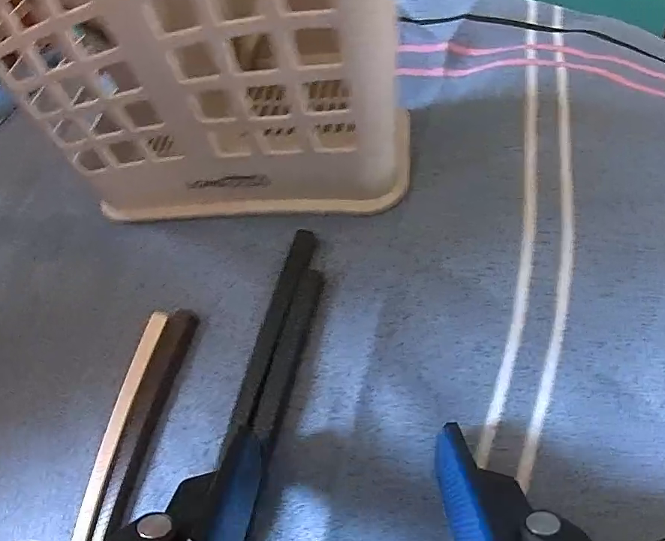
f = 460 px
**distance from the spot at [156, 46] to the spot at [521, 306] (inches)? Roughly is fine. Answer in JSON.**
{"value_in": 5}

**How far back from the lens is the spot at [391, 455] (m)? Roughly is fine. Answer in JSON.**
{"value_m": 0.12}

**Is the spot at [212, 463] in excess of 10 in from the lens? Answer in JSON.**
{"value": false}

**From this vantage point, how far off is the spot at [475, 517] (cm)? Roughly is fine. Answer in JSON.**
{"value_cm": 8}

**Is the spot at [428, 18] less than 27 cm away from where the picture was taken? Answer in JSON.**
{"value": true}

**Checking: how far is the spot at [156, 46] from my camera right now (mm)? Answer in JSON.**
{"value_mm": 112}

